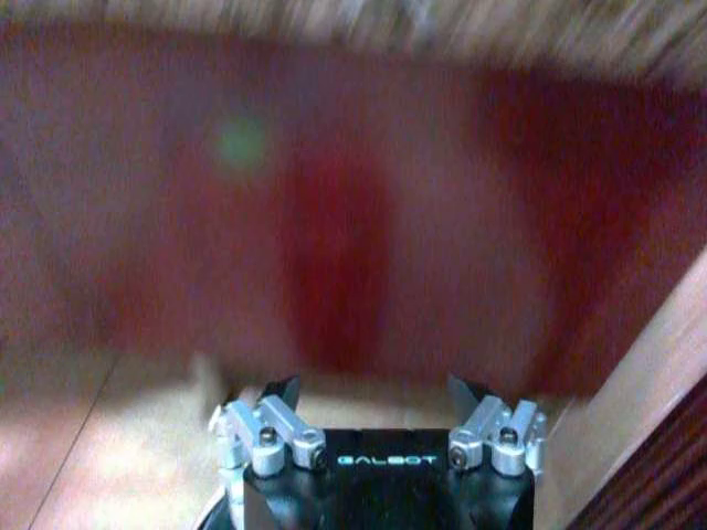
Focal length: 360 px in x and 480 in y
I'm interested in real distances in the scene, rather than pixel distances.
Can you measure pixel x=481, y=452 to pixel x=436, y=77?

0.231 meters

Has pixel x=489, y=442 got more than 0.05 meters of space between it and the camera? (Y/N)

Y

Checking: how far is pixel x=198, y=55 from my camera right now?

0.281 meters

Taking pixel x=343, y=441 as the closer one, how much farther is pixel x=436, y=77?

0.155 meters

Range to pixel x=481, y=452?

0.120 meters

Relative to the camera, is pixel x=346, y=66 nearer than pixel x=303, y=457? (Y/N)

N

